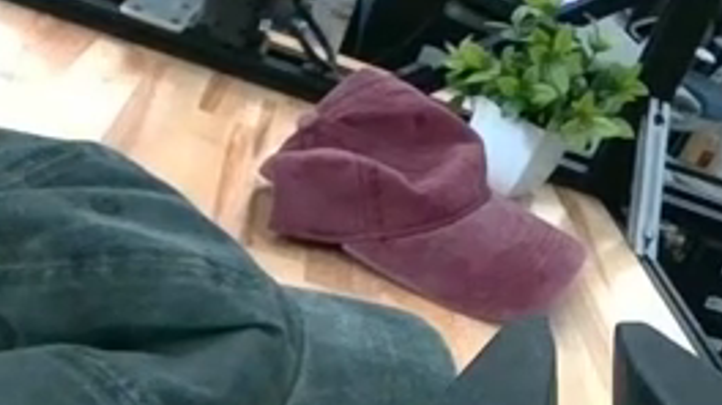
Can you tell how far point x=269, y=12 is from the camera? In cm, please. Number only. 78.5
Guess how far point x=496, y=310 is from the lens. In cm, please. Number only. 57.7
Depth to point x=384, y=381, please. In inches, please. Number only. 15.0
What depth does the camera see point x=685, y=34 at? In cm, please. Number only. 77.5
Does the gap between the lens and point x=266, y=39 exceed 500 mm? Yes
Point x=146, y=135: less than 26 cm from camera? No
